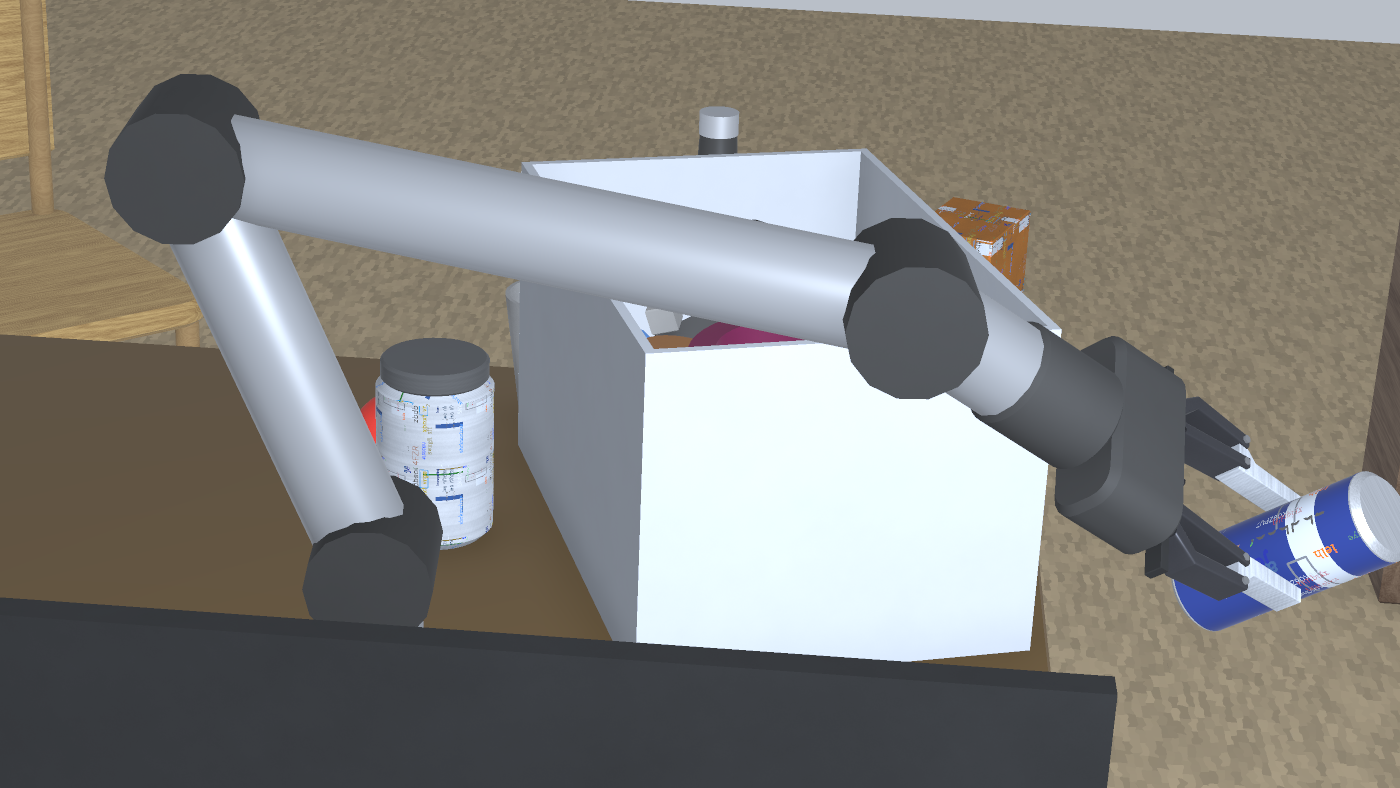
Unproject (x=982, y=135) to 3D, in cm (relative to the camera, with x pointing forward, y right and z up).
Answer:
(535.6, 59.7, 54.7)

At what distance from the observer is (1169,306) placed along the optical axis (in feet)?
14.484

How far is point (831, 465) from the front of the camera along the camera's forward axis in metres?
1.534

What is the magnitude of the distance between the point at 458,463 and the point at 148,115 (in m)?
0.466

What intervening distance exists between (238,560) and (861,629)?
0.427 metres

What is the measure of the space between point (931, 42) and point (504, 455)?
435.2cm

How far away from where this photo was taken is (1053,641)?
3.232 meters

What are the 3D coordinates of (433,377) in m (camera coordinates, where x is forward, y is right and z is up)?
(1.674, -0.176, 0.011)

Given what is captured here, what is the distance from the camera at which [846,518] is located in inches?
61.03

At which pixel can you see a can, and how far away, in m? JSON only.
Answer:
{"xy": [1309, 545], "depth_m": 1.395}

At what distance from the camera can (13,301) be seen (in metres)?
2.922

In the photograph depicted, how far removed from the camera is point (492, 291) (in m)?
4.353

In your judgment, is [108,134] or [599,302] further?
[108,134]

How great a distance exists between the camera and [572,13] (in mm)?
6207

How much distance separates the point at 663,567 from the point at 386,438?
264 millimetres

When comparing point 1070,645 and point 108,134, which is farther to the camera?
point 108,134

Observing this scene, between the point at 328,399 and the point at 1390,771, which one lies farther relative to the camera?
the point at 1390,771

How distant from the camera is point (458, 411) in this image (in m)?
1.683
